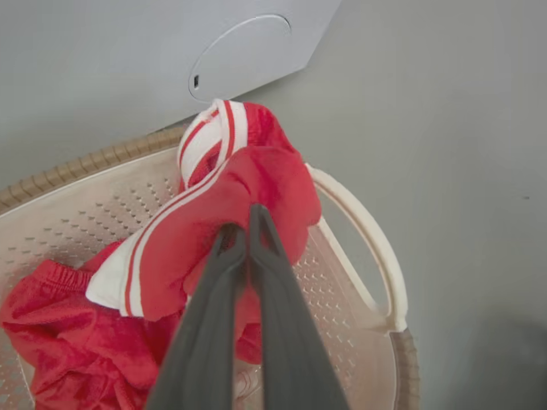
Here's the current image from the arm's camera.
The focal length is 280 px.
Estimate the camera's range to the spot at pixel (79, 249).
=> It's roughly 24.2 cm from the lens.
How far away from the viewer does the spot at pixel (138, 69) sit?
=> Depth: 20.6 cm.
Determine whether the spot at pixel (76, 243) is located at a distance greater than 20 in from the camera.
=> no
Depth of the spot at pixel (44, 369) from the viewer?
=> It's about 18.8 cm away.
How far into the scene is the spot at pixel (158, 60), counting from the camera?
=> The camera is 20.8 cm from the spot at pixel (158, 60).
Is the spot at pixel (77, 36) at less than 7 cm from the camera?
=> no
